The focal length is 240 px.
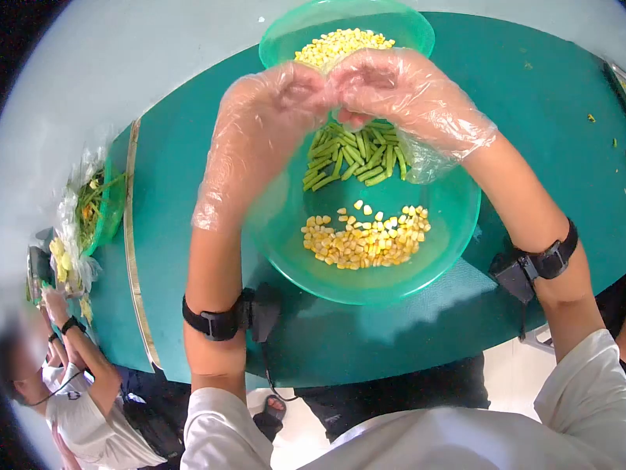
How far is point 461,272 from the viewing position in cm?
25.4

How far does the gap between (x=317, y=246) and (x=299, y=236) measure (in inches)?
0.95

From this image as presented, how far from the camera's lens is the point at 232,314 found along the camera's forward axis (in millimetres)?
226

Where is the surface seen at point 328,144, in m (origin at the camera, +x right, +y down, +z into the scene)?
(0.017, -0.115, 0.290)

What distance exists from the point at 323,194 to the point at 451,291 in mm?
202

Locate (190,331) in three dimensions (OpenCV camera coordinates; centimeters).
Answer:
(-13.4, 9.9, 21.8)

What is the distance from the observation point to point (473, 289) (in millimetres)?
249

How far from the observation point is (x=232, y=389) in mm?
243

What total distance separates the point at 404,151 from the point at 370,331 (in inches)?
8.31

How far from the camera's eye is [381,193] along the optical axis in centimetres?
28.1

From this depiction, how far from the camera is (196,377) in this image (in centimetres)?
22.9

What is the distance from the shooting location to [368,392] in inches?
14.18

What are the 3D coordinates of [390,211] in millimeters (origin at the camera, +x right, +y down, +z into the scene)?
(92, -29, 277)

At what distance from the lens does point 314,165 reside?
297 mm

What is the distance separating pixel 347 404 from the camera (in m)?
0.369
